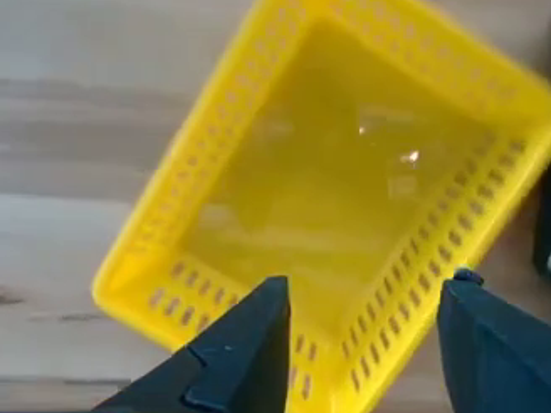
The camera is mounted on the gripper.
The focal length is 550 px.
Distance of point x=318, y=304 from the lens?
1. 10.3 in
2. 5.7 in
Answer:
1
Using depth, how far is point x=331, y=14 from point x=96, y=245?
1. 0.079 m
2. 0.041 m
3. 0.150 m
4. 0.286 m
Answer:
3
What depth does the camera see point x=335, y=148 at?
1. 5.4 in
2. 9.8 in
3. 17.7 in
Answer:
2
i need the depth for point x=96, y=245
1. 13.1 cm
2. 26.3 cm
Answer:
2
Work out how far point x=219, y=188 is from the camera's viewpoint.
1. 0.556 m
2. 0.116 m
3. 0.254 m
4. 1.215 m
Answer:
3
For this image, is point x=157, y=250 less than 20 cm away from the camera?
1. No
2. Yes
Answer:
1
